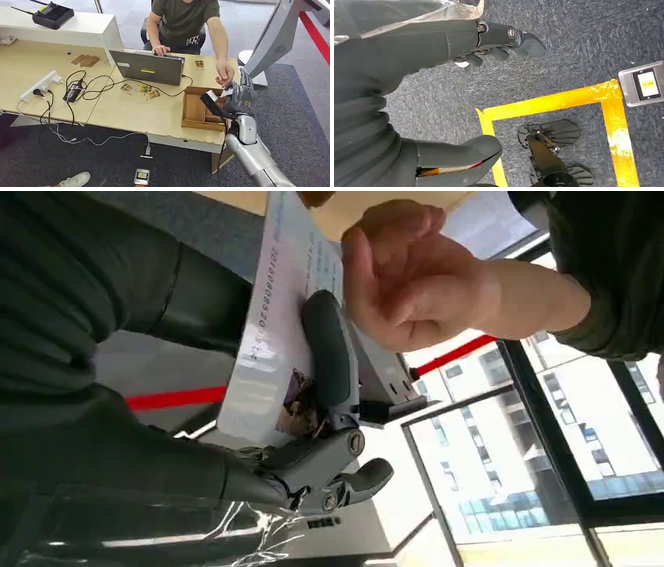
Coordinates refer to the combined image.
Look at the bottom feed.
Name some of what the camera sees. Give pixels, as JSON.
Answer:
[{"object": "card", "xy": [273, 340]}]

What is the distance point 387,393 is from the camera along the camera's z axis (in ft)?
3.944
